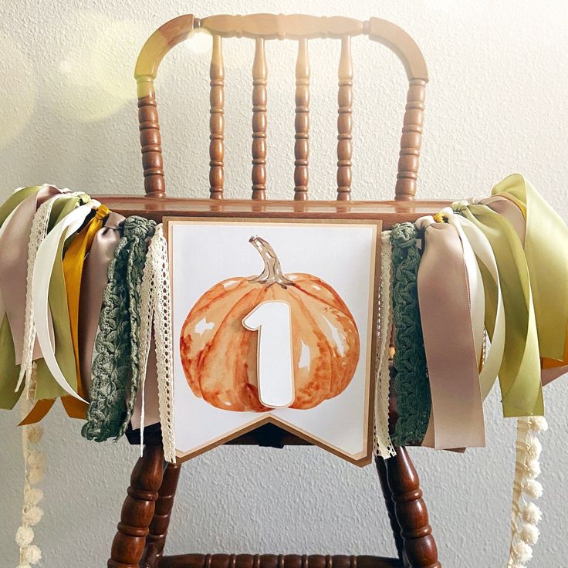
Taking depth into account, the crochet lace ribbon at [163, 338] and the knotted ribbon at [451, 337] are 264mm apart.
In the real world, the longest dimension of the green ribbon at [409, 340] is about 201mm.
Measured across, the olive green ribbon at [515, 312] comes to 42mm.
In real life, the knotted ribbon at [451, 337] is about 198mm long.
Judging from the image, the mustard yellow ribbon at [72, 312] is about 206mm long.
